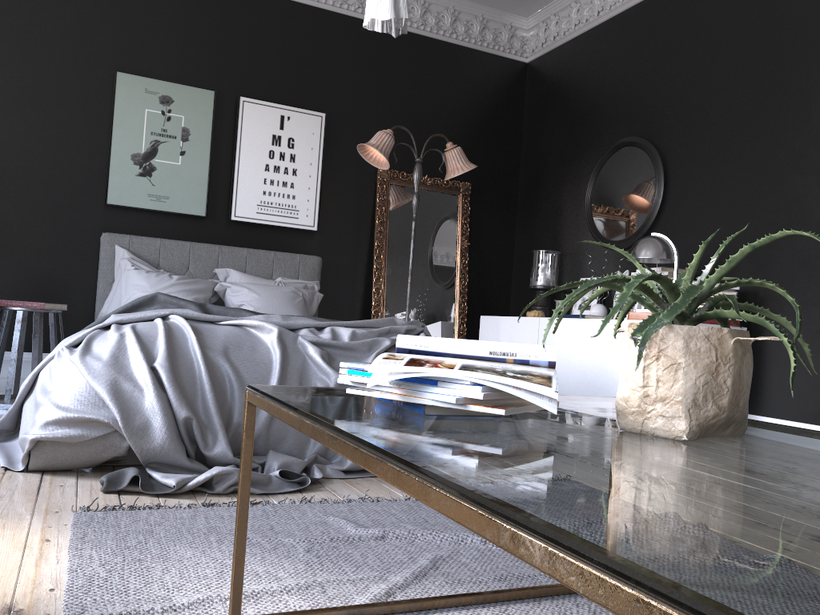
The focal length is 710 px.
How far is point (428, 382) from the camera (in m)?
1.37
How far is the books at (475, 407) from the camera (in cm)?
133.2
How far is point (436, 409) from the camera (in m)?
1.38
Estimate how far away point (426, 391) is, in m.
1.36
